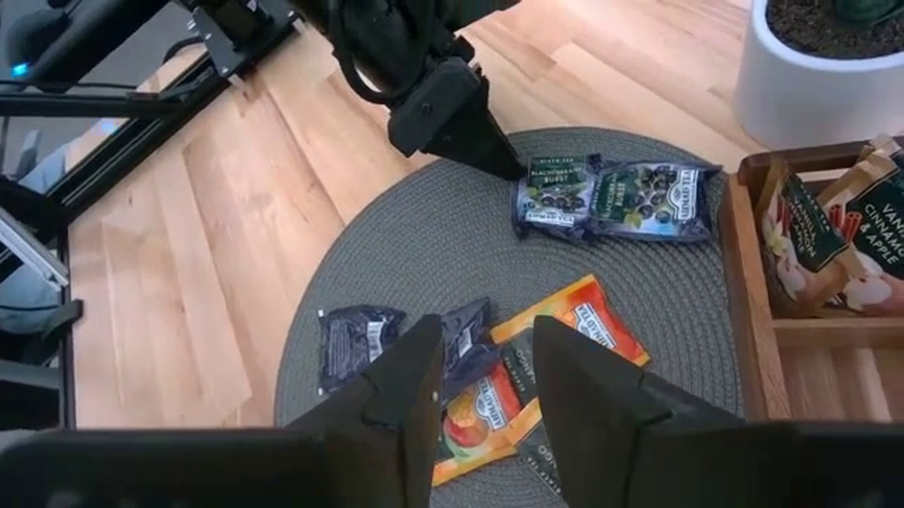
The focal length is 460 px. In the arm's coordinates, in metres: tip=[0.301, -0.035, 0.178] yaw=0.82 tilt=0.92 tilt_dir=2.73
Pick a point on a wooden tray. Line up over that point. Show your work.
Wooden tray: at (811, 268)
Going straight down, the gripper lands at: (600, 430)
Error right in the picture ≈ 0.108 m
Error up in the picture ≈ 0.056 m
Picture right, in the arm's axes = (cos(yaw), sin(yaw)) = (cos(0.82), sin(0.82)) = (0.682, 0.731)
Picture up, in the arm's axes = (-sin(yaw), cos(yaw)) = (-0.731, 0.682)
Move = error right × picture right + error up × picture up = 0.108 × (0.682, 0.731) + 0.056 × (-0.731, 0.682) = (0.033, 0.117) m
Goal = tip + move = (0.301, -0.035) + (0.033, 0.117) = (0.334, 0.082) m
Length of the move = √(0.033² + 0.117²) = 0.122 m
Lined up already (within 0.02 m)? 0.122 ≥ 0.02, so no
